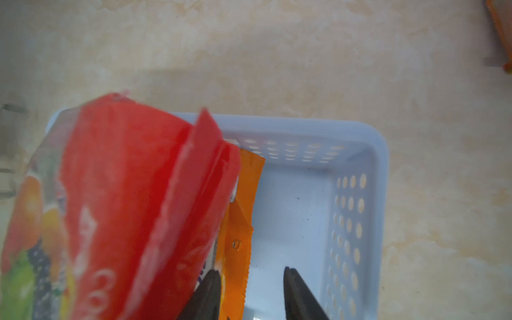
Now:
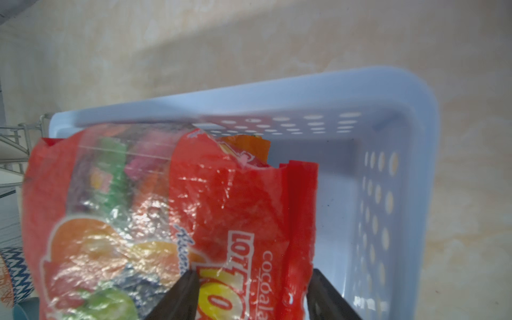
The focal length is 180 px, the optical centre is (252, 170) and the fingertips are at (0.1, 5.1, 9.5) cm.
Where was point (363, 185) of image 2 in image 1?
[336, 201]
